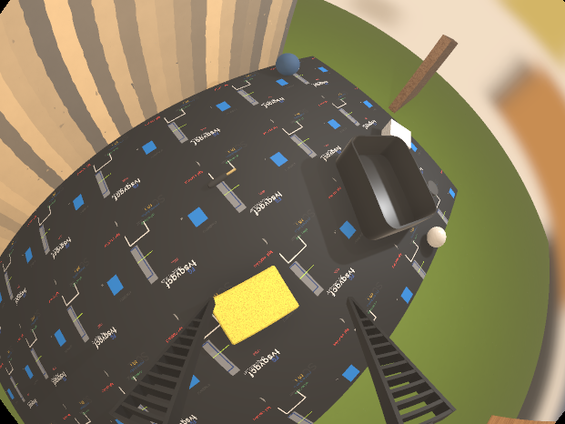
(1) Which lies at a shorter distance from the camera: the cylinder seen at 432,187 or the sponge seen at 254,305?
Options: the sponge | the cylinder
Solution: the sponge
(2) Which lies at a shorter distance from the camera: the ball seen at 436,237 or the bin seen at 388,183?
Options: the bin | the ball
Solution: the ball
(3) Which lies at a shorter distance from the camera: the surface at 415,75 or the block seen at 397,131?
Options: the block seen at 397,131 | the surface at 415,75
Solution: the block seen at 397,131
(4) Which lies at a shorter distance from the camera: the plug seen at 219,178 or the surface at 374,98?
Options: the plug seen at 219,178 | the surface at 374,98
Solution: the plug seen at 219,178
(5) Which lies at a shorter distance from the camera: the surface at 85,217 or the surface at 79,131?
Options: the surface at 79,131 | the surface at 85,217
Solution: the surface at 85,217
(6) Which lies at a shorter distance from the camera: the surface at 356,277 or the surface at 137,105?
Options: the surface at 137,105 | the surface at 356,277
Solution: the surface at 356,277
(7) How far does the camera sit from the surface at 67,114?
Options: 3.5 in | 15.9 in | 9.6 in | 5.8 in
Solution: 9.6 in
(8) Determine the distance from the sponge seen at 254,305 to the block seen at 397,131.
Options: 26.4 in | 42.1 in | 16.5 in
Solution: 16.5 in
